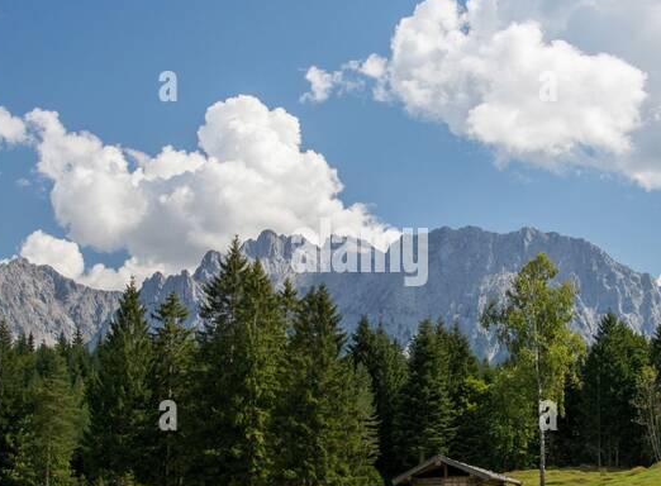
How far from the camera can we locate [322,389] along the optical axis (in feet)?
219

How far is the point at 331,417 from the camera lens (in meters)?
67.1

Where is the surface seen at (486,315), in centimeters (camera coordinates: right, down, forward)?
(1265, 603, 7219)

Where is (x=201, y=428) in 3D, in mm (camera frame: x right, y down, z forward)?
(-10372, 15170, 72415)

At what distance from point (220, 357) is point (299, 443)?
504 inches

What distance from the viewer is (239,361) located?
73.3m

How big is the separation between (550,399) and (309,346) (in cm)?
2083

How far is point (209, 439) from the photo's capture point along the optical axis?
72.1 meters

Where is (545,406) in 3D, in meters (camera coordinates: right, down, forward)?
(15.85, 12.22, 65.32)

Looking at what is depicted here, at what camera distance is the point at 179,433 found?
247 ft

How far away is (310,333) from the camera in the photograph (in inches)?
2760

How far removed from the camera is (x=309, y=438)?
6553cm

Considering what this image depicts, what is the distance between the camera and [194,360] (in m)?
78.2

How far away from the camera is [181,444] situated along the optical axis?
243 ft
